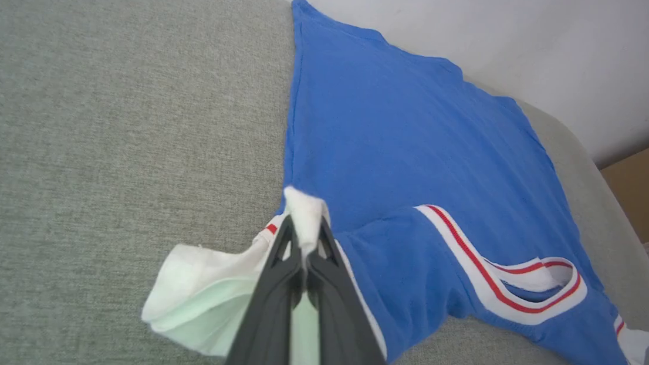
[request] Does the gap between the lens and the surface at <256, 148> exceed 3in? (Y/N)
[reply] Y
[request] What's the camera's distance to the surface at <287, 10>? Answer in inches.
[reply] 12.2in
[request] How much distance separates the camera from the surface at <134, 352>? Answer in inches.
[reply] 4.8in
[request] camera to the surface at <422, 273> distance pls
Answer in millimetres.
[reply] 164mm
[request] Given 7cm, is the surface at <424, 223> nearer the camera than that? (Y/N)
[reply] N
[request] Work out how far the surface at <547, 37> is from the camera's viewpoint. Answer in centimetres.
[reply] 55.8cm
